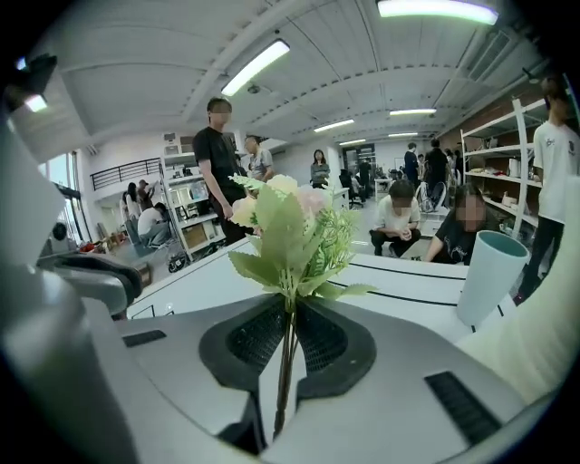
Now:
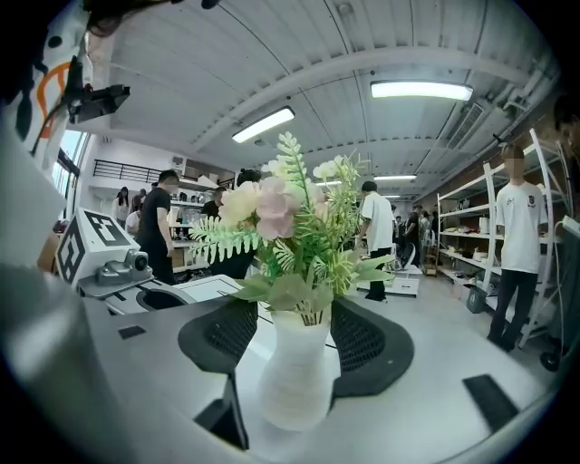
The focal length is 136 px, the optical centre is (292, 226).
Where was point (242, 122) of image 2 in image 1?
[228, 73]
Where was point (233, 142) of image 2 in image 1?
[223, 97]
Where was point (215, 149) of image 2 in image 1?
[205, 113]
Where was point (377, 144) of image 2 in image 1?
[389, 74]
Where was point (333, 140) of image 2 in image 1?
[338, 73]
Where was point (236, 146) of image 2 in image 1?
[228, 100]
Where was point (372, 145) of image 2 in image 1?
[384, 75]
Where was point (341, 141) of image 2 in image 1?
[347, 73]
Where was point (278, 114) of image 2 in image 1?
[269, 50]
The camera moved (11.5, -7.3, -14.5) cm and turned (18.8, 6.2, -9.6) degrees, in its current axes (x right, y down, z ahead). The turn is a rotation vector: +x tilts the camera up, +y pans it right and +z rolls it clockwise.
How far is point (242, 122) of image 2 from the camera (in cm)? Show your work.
Same point in image 1: (228, 73)
Lens distortion: too large to triangulate
Depth ≈ 205.1 cm
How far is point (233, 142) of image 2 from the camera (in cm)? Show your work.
Same point in image 1: (223, 97)
Lens distortion: too large to triangulate
Depth ≈ 266.1 cm
